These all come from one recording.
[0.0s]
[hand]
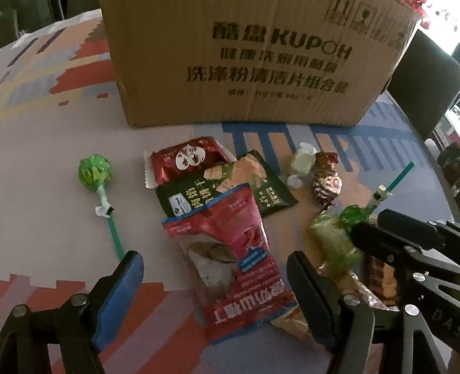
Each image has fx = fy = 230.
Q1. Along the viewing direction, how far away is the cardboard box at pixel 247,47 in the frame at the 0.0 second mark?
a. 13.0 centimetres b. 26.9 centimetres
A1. a.

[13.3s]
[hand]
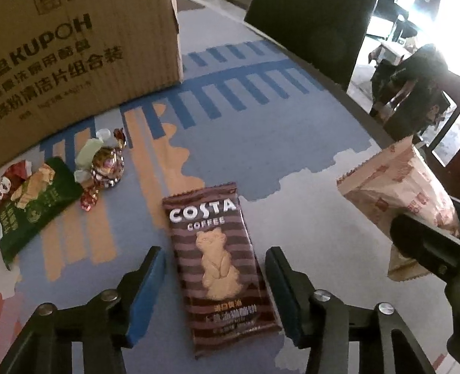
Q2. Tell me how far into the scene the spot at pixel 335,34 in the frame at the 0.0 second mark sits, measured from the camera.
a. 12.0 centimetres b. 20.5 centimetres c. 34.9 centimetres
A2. a.

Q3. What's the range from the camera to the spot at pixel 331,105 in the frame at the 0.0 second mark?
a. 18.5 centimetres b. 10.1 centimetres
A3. a.

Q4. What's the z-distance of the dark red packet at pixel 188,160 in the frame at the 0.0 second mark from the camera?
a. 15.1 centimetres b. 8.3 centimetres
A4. a.

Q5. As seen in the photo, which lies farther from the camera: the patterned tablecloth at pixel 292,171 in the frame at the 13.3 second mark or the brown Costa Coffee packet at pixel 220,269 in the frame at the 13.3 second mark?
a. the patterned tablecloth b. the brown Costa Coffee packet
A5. a.

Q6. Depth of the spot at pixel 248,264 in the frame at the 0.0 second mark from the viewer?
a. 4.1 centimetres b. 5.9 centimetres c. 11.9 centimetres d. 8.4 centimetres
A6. c.

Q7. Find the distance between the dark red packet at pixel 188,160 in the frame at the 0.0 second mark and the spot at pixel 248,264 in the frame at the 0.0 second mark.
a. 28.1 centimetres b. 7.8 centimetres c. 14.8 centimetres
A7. b.

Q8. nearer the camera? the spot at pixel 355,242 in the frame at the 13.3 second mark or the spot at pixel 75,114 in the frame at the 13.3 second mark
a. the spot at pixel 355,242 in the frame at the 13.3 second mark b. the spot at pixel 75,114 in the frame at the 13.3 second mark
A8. a.

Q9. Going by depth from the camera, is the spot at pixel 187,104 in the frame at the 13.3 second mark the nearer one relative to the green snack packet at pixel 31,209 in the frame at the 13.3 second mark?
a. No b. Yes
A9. a.

